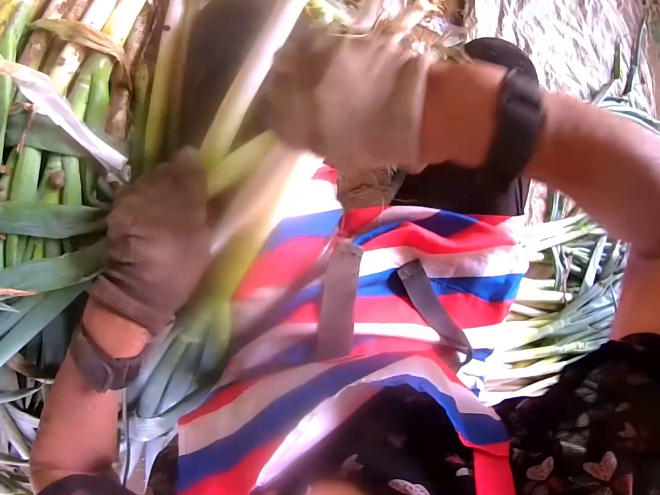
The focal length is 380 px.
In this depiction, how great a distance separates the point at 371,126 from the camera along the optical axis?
205 mm

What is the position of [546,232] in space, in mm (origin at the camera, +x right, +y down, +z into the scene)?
(598, -30, 926)

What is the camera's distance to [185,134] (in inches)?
15.05

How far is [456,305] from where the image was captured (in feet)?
1.230

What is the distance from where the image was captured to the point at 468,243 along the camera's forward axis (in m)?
0.375

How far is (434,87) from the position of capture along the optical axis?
0.635 ft

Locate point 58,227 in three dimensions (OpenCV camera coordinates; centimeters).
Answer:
(-23.5, -1.3, 27.1)

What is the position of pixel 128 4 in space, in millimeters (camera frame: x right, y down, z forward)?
(-200, -250, 293)

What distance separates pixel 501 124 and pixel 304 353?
236mm

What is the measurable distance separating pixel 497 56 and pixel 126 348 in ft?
1.471

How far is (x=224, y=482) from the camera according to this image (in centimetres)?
18.3

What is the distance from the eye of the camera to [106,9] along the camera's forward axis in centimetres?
27.6

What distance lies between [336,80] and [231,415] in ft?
0.749

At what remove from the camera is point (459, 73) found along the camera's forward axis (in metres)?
0.189

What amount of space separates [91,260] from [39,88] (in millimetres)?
158

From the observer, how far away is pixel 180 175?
10.98 inches
